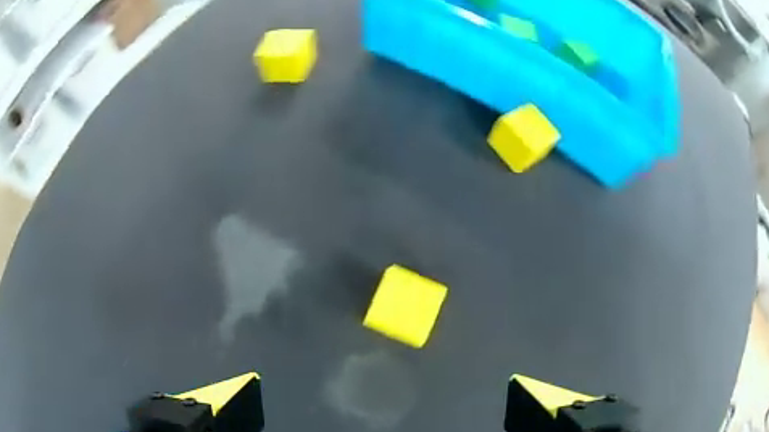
I'd like to know the width of the loose yellow cube. Reply in plain English.
Answer:
I'd estimate 0.033 metres.
Guess how far the loose yellow cube is from the lens. Reply in plain English.
Answer:
The depth is 0.159 metres.
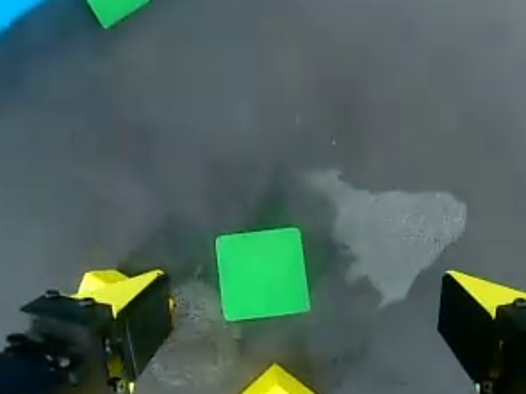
I'd like to know the width of the green cube. Reply in plain English.
Answer:
I'd estimate 0.030 metres.
Guess how far the green cube is from the lens. Reply in plain English.
Answer:
The depth is 0.118 metres.
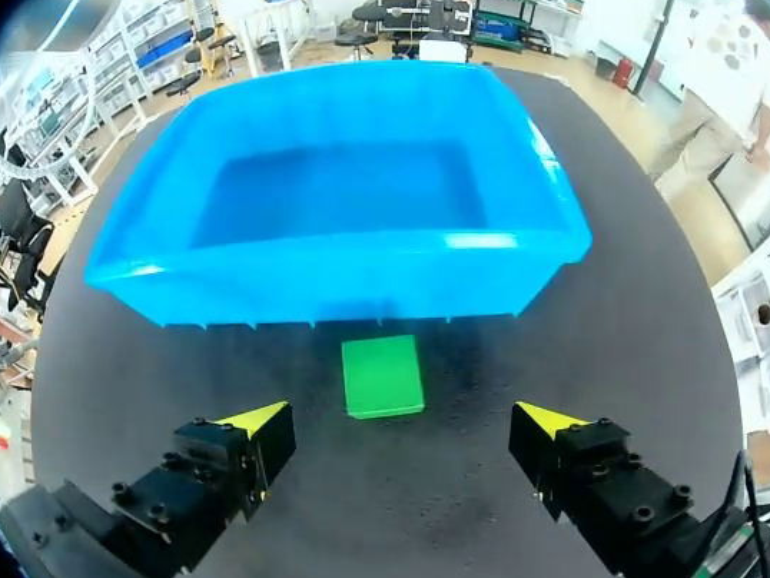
Guess how far the green cube is from the lens. Reply in plain English.
Answer:
The depth is 0.115 metres.
